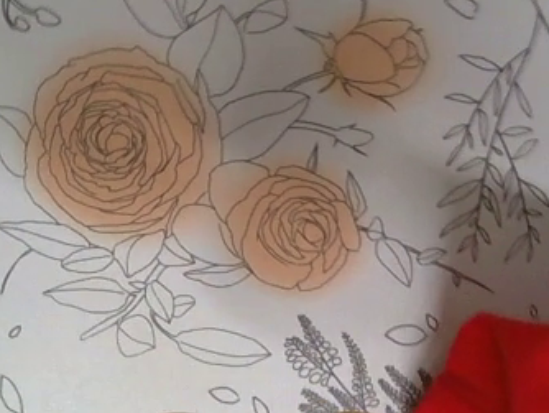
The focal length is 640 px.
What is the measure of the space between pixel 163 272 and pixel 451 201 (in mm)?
64

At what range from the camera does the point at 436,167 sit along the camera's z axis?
0.14m

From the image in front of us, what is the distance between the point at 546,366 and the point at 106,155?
0.10 metres

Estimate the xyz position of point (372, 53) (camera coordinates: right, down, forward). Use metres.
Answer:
(0.020, -0.032, 0.133)

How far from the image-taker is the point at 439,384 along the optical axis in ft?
0.46

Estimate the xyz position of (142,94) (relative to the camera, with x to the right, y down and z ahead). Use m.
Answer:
(-0.028, -0.023, 0.132)

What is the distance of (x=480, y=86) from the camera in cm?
13.5

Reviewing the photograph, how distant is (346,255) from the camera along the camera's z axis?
0.14 m

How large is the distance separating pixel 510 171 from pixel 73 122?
0.09m

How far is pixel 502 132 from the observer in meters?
0.14

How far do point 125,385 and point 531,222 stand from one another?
0.10 meters

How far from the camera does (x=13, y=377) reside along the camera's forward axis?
0.458 ft

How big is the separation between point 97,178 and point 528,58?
9.4cm

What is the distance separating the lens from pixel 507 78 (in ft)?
0.44

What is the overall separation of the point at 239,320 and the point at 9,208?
0.06 meters

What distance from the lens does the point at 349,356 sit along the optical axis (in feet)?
0.47

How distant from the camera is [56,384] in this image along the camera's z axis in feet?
0.46

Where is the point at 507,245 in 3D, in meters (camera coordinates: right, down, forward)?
(0.050, 0.009, 0.141)
